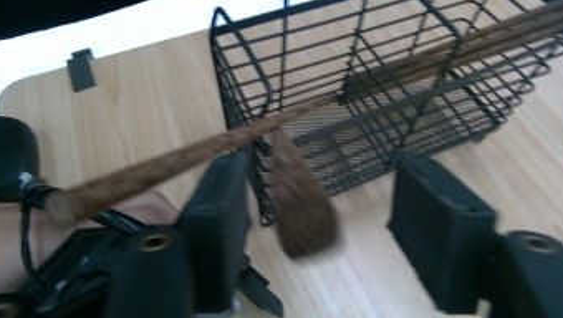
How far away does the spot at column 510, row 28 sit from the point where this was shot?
8.3 in
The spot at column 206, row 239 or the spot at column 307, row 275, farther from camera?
the spot at column 307, row 275
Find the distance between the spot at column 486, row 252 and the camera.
2.9 in
